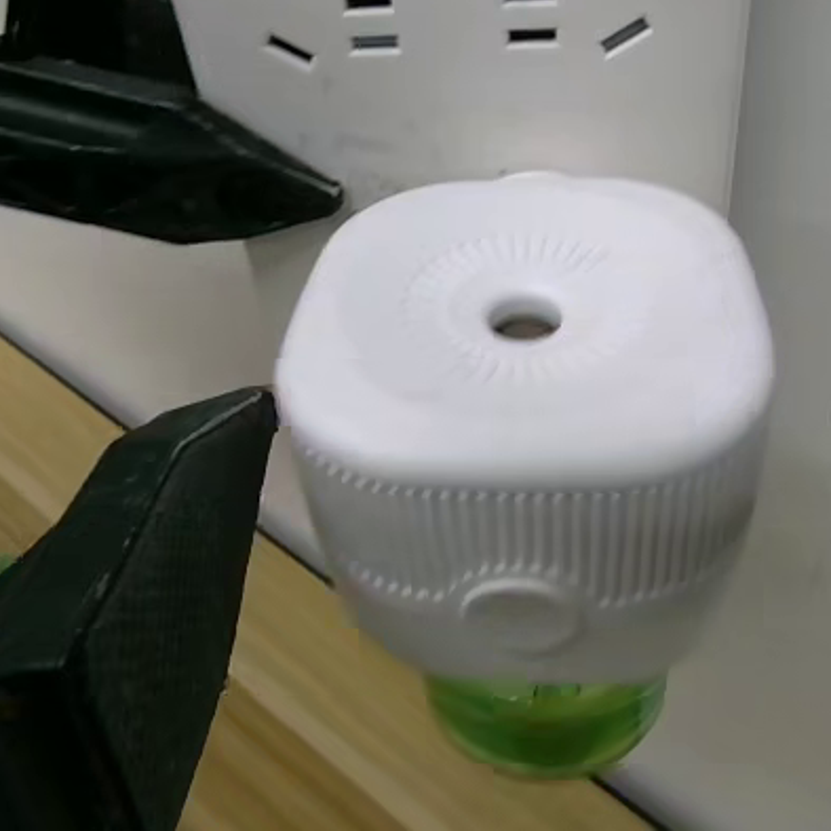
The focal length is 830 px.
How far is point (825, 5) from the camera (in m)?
0.144
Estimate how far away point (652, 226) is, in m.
0.106
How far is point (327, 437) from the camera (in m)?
0.085
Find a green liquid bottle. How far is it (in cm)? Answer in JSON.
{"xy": [547, 720], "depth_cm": 11.9}
